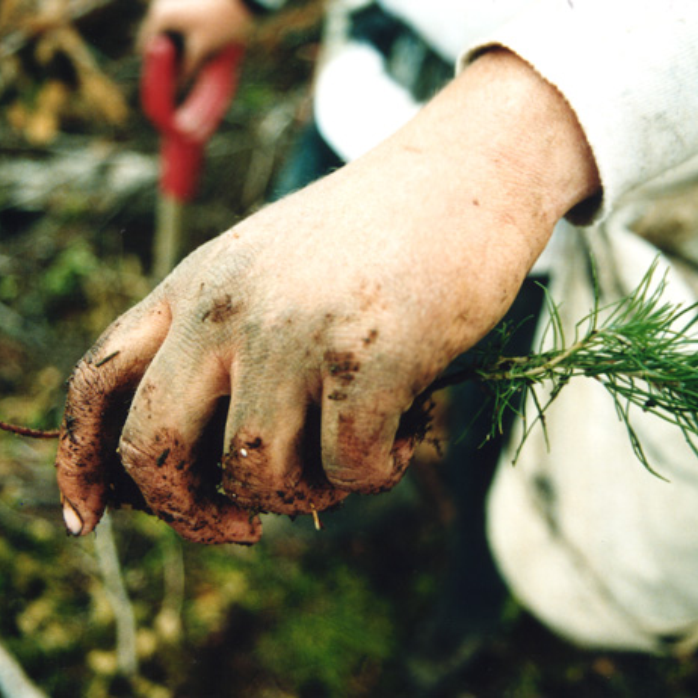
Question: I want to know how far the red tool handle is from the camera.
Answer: That's 582 mm.

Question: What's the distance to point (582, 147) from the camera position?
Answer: Its depth is about 242 mm.

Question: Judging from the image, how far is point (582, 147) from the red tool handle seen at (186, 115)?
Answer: ~428 mm

